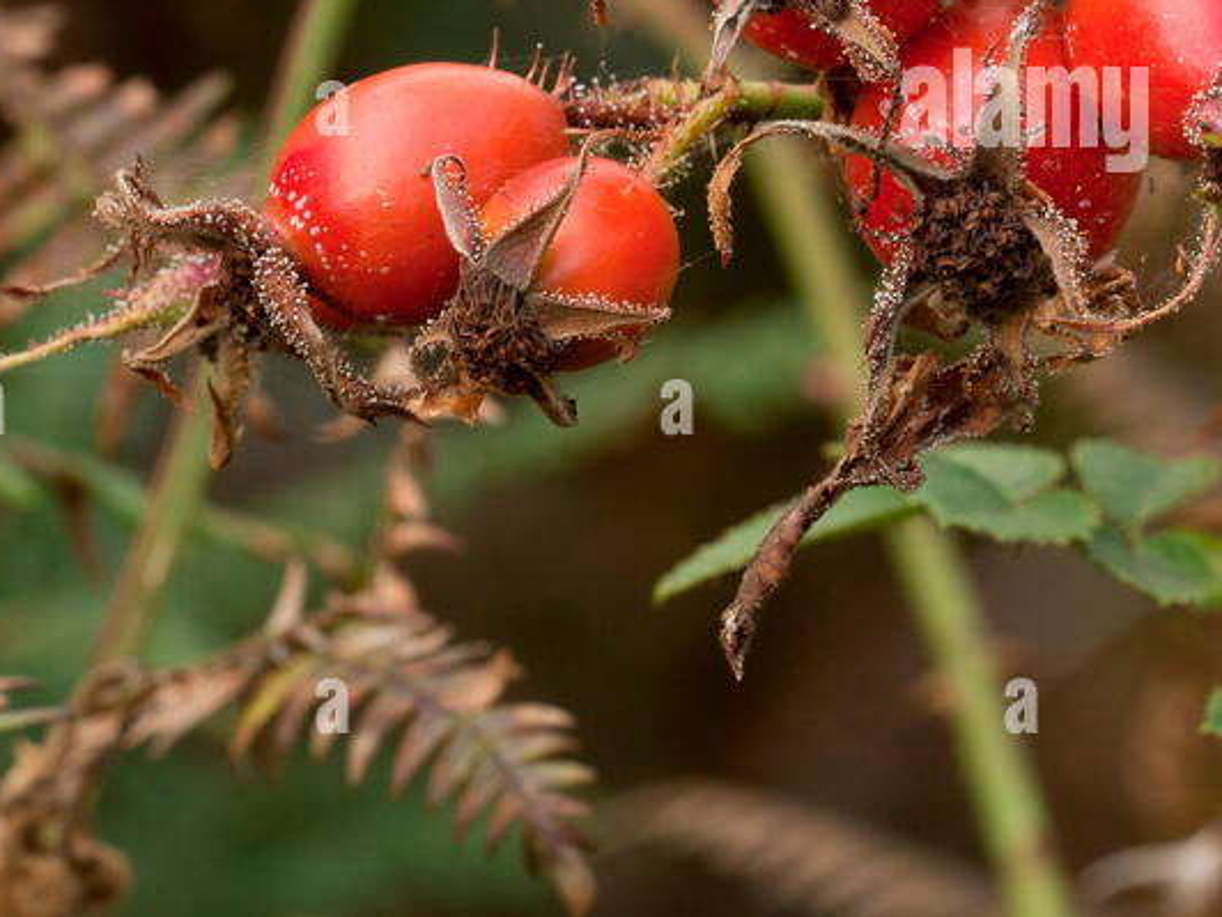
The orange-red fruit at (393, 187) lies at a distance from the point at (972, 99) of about 3 cm.
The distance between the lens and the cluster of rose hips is 17 cm.
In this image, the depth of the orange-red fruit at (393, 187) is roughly 18 cm.
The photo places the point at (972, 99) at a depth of 17 cm.
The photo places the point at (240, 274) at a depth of 18 cm.
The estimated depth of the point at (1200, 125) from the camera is 17 cm.
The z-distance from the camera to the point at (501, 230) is 17 cm.
